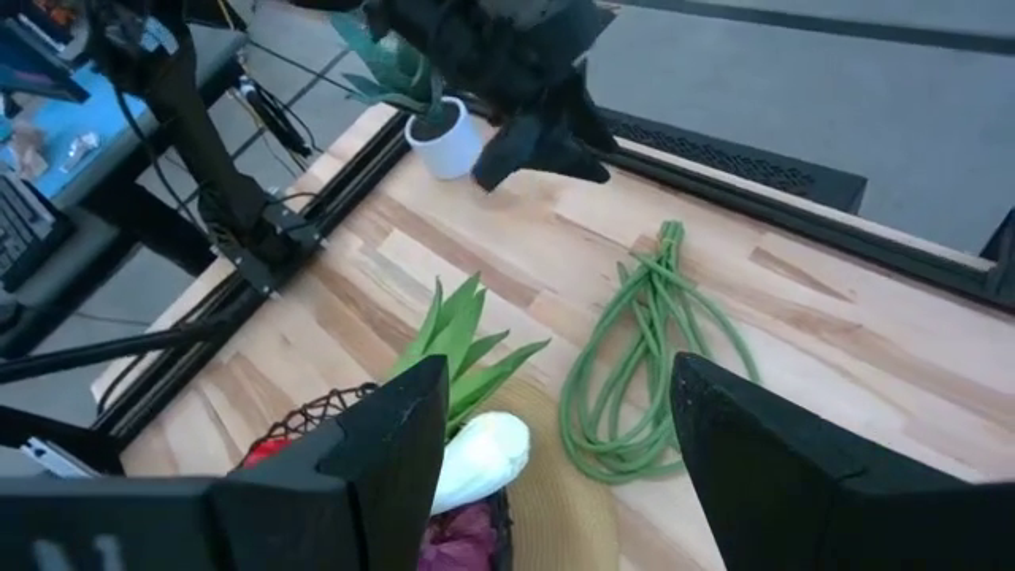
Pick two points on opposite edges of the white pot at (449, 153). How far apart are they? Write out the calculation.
Actual size ~ 8.8 cm
Edges: (422, 156), (473, 124)
Size in pixels = sqrt((473 - 422)**2 + (156 - 124)**2) = 60 px
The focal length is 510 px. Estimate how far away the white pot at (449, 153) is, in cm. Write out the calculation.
Distance from the camera = focal length * actual size / size in pixels = 510 * 8.8 / 60 = 74.8 cm
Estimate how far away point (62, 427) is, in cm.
67.1
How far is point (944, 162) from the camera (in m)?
1.443
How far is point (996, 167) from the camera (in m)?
1.382
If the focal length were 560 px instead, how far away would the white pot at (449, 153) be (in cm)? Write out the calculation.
Distance from the camera = focal length * actual size / size in pixels = 560 * 8.8 / 60 = 82.1 cm
